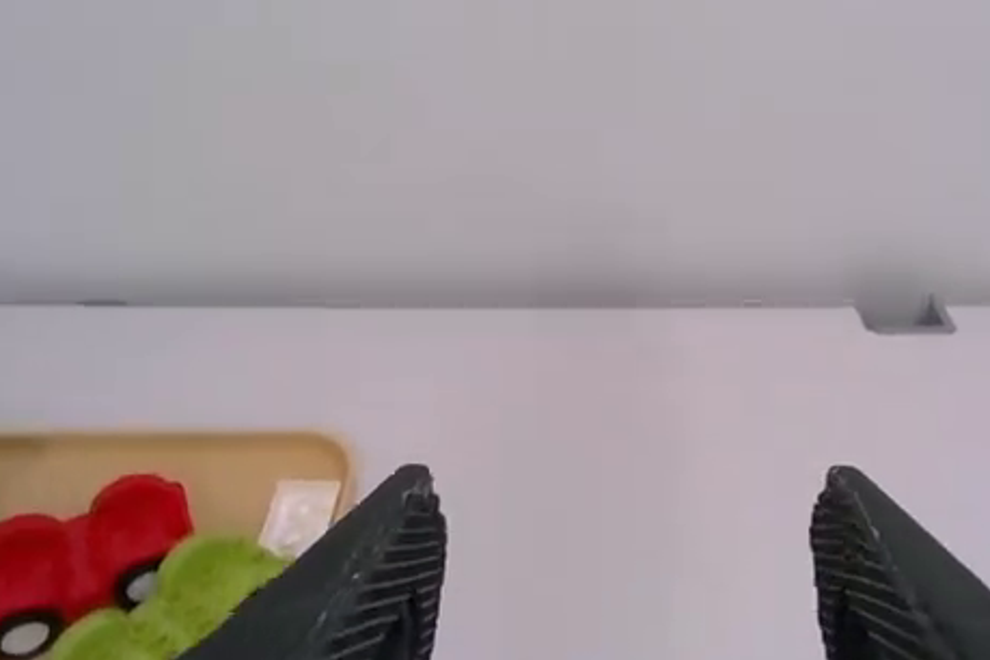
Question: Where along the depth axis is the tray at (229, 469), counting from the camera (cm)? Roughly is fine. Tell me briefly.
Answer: About 46 centimetres.

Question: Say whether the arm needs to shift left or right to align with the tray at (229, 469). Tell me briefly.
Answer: I'd say left.

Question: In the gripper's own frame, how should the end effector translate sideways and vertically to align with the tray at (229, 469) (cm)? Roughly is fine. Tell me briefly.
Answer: Move 21 centimetres left and 26 centimetres down.

